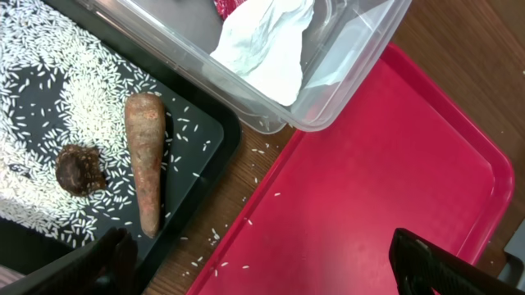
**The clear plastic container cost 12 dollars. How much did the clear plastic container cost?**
12 dollars

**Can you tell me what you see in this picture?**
A wooden surface holds a black tray with scattered white grains, a carrot-shaped item and a dark brown lump, next to a red tray and a clear plastic container with a white cloth or tissue inside.

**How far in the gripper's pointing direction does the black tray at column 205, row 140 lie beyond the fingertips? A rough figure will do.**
About 6 inches.

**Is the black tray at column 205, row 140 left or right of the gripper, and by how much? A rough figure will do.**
2 inches to the left.

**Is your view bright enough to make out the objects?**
Yes, it's well lit

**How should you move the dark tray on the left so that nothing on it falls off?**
Keep it level and move slowly

